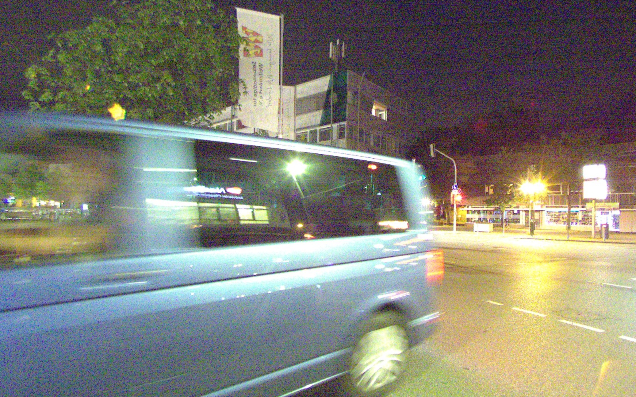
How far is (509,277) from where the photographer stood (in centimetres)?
824

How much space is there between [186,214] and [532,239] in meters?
23.6

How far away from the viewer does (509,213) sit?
51.8m

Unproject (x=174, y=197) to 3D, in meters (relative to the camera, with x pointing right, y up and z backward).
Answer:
(-0.84, 0.01, -2.09)

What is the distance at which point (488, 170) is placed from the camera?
45461mm

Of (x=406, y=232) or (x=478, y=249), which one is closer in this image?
(x=406, y=232)

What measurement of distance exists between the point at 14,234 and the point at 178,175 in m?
0.93

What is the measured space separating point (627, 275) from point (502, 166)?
128ft

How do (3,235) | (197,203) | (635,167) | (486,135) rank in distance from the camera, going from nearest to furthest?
(3,235) → (197,203) → (635,167) → (486,135)

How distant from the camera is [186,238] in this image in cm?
211

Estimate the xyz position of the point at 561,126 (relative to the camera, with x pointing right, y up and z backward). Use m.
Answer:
(26.29, 7.49, -39.81)

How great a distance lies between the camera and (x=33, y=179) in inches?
57.1

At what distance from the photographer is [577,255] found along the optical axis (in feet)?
44.6

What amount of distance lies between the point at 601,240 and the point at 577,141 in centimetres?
2508

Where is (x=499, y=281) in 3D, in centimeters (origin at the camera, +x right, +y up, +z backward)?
(395, -174, -790)

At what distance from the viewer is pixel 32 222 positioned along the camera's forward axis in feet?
4.73

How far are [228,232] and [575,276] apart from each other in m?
9.58

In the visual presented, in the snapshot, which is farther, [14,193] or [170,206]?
[170,206]

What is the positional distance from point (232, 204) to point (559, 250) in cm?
1731

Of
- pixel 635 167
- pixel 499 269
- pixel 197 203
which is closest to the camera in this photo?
pixel 197 203

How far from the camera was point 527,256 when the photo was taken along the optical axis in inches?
519

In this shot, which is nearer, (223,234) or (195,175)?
(223,234)

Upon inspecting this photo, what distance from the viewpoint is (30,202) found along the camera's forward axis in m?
1.41
